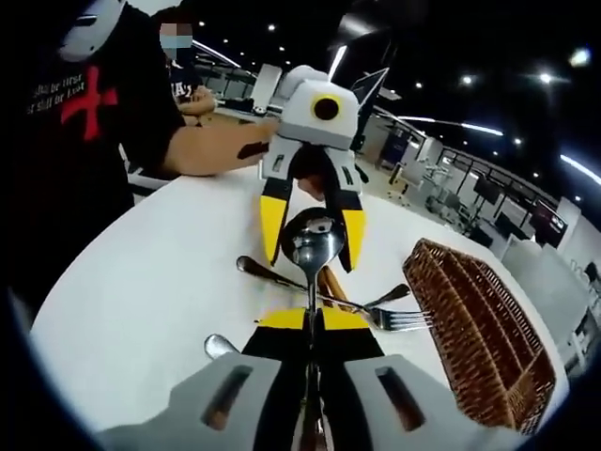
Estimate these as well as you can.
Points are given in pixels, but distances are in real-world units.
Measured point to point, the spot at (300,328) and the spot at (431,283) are 19 centimetres apart.
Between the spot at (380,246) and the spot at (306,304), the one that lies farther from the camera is the spot at (380,246).
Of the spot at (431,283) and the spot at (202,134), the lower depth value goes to the spot at (431,283).
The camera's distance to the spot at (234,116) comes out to 161 centimetres.
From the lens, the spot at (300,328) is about 8 centimetres away.
